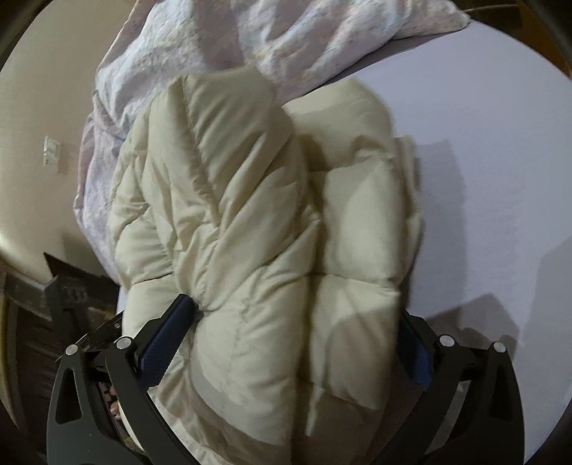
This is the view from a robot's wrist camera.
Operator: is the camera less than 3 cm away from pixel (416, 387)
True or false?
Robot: false
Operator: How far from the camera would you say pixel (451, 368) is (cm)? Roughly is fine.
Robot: Close to 4 cm.
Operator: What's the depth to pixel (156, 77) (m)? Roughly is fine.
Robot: Close to 0.23 m.
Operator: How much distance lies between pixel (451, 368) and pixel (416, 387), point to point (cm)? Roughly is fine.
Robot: Straight line: 5 cm.
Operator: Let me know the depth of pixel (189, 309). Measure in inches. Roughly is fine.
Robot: Roughly 4 in.
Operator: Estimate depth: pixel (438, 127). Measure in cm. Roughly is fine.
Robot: Maybe 12 cm.
